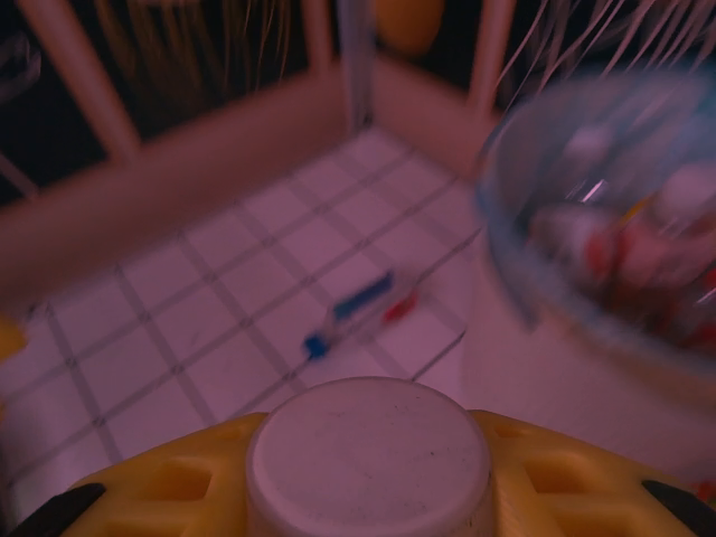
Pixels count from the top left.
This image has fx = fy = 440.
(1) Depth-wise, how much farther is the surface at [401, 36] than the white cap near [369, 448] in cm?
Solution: Around 62.8 cm.
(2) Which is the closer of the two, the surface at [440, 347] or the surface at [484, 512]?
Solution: The surface at [484, 512].
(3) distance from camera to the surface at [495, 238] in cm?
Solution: Around 25.4 cm.
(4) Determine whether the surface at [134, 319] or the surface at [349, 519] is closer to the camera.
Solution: The surface at [349, 519].
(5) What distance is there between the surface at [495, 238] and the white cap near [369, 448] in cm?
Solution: Around 20.5 cm.
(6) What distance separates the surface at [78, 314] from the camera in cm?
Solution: Around 59.8 cm.
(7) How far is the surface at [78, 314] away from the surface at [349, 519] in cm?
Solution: Around 65.9 cm.
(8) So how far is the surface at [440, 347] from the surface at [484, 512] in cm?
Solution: Around 48.7 cm.
